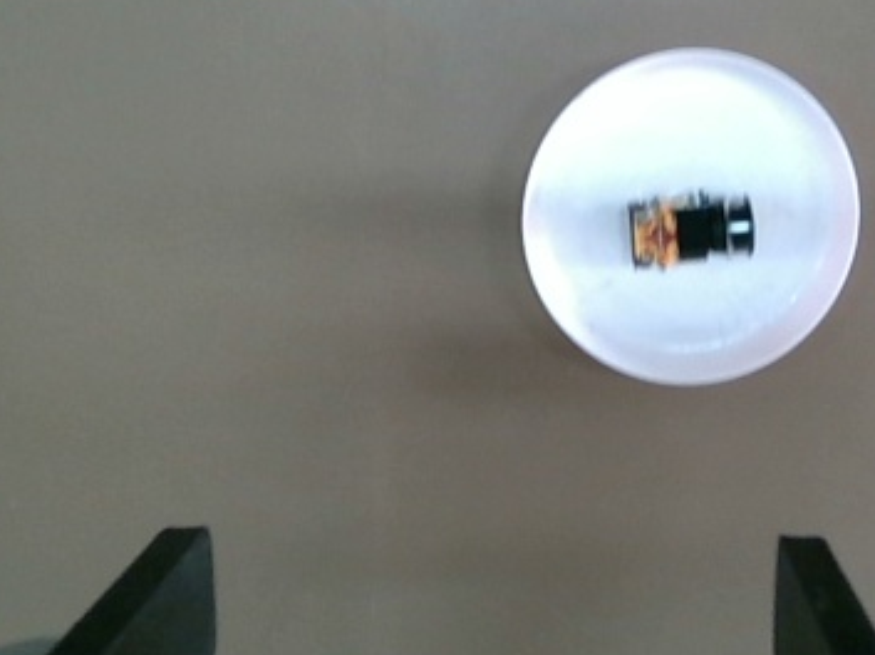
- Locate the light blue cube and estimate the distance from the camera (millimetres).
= Can't see any light blue cube
- Can you see the orange switch?
= Yes
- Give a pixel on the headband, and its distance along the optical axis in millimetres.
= Can't see any headband
